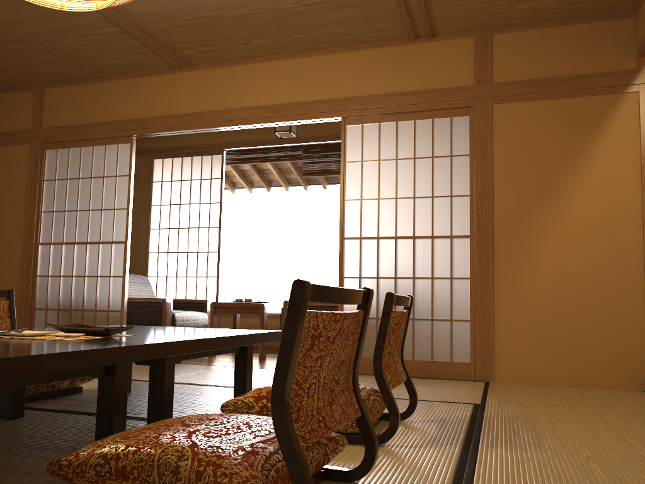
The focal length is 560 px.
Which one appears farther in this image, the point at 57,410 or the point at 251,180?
the point at 251,180

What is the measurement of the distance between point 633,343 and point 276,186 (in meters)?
5.60

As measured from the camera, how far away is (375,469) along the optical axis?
170 centimetres

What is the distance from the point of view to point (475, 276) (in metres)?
3.88

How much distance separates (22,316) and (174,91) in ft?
8.01

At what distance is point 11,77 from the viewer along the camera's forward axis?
5.10 m

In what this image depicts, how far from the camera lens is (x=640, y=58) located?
12.1 ft

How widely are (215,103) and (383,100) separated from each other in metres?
1.43

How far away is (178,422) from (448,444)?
101 cm

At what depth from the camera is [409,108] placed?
4.14 meters

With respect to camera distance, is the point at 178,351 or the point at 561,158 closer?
the point at 178,351

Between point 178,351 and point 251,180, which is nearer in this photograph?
point 178,351

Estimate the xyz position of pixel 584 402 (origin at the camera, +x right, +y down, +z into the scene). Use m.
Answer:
(1.42, 0.81, 3.03)

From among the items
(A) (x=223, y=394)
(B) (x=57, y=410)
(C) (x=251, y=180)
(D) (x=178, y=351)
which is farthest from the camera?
(C) (x=251, y=180)

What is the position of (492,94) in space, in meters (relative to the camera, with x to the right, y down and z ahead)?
(1.21, -1.12, 3.95)

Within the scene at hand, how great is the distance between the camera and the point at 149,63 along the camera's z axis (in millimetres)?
4727

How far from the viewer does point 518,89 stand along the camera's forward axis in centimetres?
390

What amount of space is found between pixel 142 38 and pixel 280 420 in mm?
3887

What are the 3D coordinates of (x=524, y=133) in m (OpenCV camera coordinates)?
(1.40, -0.83, 3.88)

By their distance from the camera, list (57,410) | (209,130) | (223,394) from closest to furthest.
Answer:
1. (57,410)
2. (223,394)
3. (209,130)

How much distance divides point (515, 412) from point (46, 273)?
772cm

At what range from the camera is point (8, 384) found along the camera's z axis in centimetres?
145

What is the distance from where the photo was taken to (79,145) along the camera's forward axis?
200 inches
